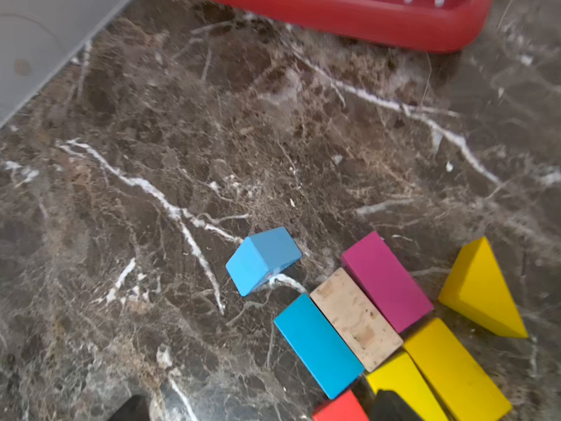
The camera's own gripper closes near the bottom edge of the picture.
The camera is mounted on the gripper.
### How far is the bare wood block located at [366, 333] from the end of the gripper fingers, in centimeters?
About 12.0 cm

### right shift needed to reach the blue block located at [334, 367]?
Yes

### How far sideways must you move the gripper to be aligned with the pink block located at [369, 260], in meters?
Right 0.073 m

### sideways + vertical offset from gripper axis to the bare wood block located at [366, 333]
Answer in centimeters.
Right 6.8 cm; down 4.9 cm

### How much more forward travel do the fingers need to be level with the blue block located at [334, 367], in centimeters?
About 7.5 cm

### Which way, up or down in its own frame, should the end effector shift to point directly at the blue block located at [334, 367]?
Down

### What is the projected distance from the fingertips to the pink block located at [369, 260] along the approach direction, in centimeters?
About 11.5 cm

